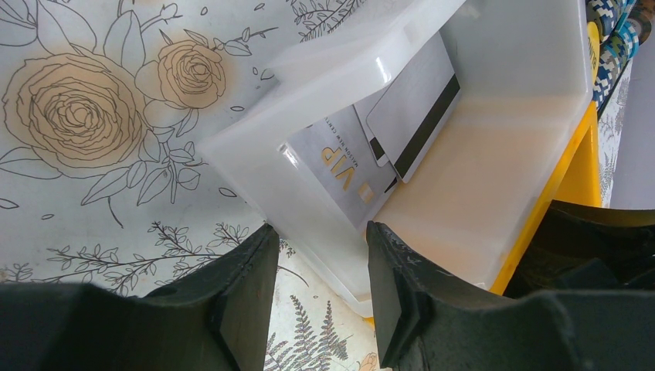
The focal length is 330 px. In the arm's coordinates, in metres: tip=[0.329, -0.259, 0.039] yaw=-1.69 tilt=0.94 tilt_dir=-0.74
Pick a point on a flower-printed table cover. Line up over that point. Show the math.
Flower-printed table cover: pixel (133, 75)
Going straight down, the gripper lands at: (324, 230)
Gap right in the image: about -0.066 m
Gap up in the image: about 0.064 m
Image right, in the arm's axes = (cos(yaw), sin(yaw)) = (cos(-1.69), sin(-1.69)) = (-0.119, -0.993)
Image up, in the arm's axes = (-sin(yaw), cos(yaw)) = (0.993, -0.119)
Move = gap right * image right + gap up * image up = -0.066 * (-0.119, -0.993) + 0.064 * (0.993, -0.119) = (0.071, 0.058) m
Goal = tip + move = (0.329, -0.259) + (0.071, 0.058) = (0.400, -0.201) m
Length of the move = sqrt(0.071^2 + 0.058^2) = 0.092 m
Lined up to begin with (within 0.02 m)? 0.092 >= 0.02, so no
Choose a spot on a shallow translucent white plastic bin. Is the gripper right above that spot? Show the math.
Shallow translucent white plastic bin: pixel (456, 212)
Going straight down, the gripper lands at: (324, 230)
Gap right in the image: about 0.075 m
Gap up in the image: about 0.001 m
Image right, in the arm's axes = (cos(yaw), sin(yaw)) = (cos(-1.69), sin(-1.69)) = (-0.119, -0.993)
Image up, in the arm's axes = (-sin(yaw), cos(yaw)) = (0.993, -0.119)
Move = gap right * image right + gap up * image up = 0.075 * (-0.119, -0.993) + 0.001 * (0.993, -0.119) = (-0.008, -0.075) m
Goal = tip + move = (0.329, -0.259) + (-0.008, -0.075) = (0.321, -0.334) m
Length of the move = sqrt((-0.008)^2 + (-0.075)^2) = 0.075 m
Lined up (within 0.02 m)? 0.075 >= 0.02, so no
